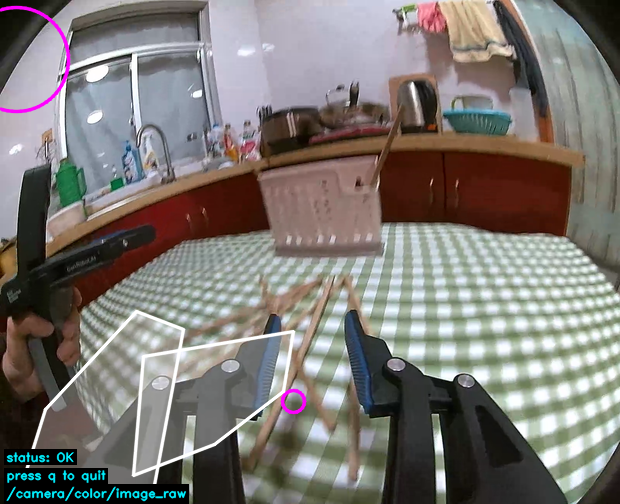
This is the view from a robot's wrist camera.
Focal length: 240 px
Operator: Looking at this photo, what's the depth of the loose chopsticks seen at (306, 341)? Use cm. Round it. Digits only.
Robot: 22
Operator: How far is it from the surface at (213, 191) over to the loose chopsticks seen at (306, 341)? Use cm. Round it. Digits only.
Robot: 78
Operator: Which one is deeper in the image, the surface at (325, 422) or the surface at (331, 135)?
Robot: surface at (331, 135)
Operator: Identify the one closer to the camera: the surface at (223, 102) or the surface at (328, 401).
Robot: surface at (328, 401)
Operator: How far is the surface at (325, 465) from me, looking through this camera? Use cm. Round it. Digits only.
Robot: 11
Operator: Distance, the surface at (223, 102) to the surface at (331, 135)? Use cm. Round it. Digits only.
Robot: 98
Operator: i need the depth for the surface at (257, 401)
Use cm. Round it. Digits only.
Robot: 7
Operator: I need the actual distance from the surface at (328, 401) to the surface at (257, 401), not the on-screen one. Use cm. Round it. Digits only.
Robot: 11
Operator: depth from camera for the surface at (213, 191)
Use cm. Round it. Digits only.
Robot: 82
